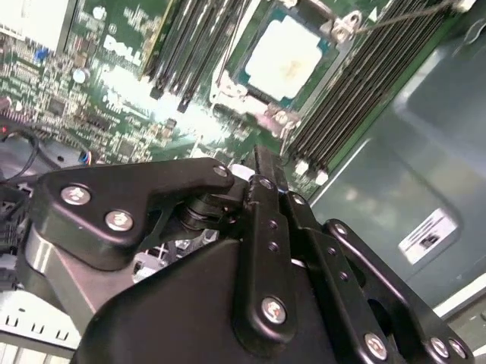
> how wide would u say the cpu is
A. 7.1 cm
B. 11.7 cm
C. 4.4 cm
C
